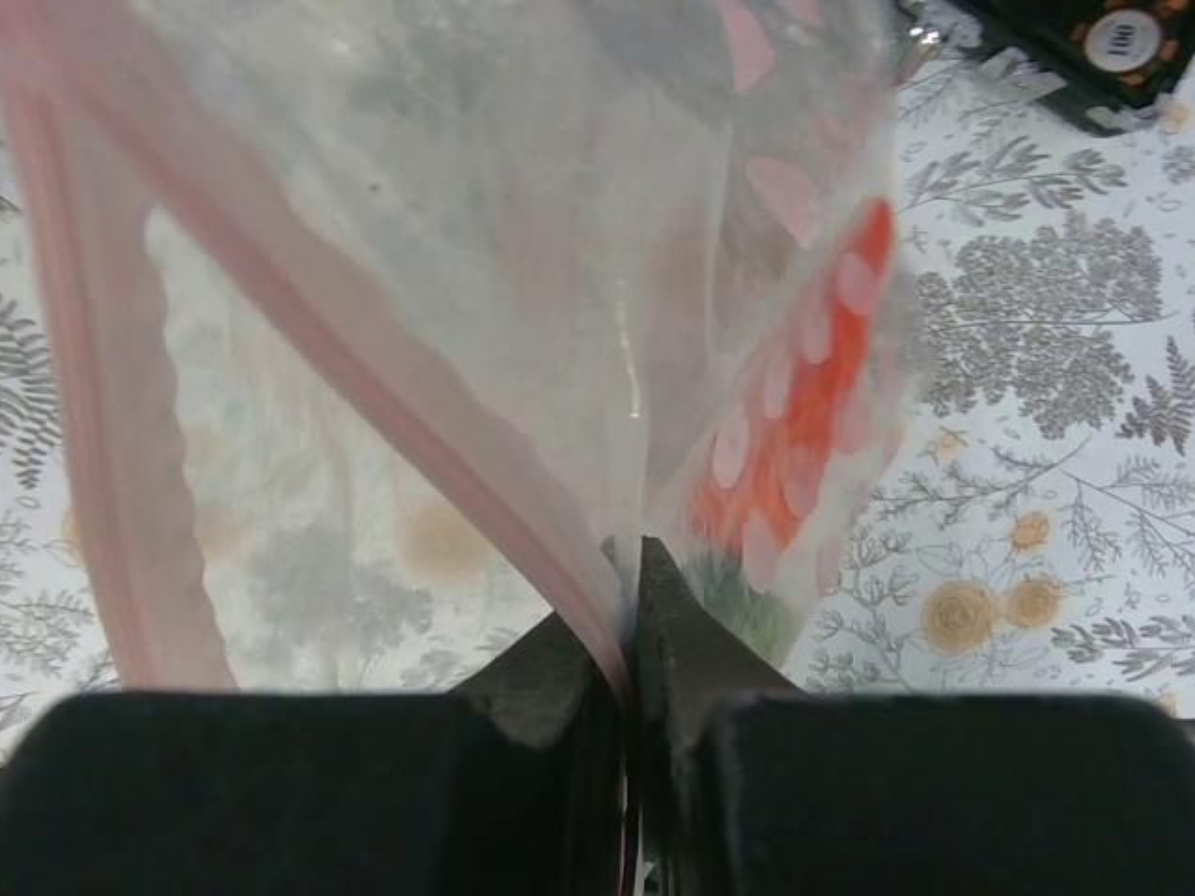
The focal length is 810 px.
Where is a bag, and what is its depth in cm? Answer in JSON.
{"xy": [467, 266], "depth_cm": 33.4}
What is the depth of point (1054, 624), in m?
0.419
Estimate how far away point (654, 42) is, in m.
0.334
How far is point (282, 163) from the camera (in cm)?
33.2
